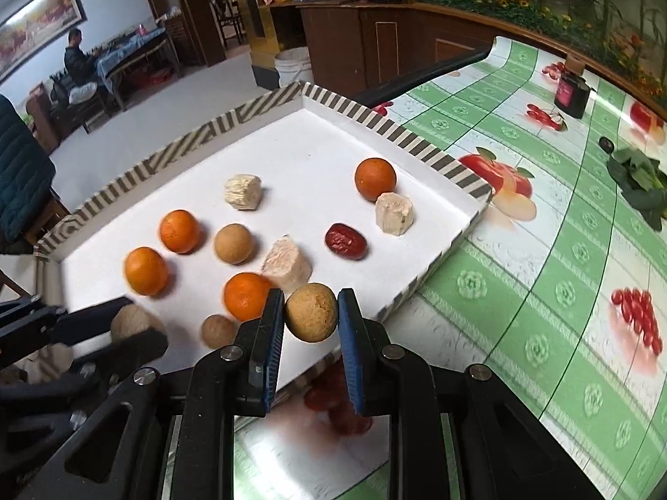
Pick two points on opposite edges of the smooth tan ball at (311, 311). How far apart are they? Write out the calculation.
True size ≈ 2.4 cm
Endpoints: (311, 283), (311, 343)
Size in pixels = 343 − 283 = 60 px
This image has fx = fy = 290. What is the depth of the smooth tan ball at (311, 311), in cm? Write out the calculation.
Depth = focal length × true size / size in pixels = 290 × 2.4 / 60 = 11.6 cm
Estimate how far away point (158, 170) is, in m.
0.243
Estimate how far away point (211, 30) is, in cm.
287.2
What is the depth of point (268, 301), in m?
0.108
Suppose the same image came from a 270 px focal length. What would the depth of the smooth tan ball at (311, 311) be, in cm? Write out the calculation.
Depth = focal length × true size / size in pixels = 270 × 2.4 / 60 = 10.8 cm
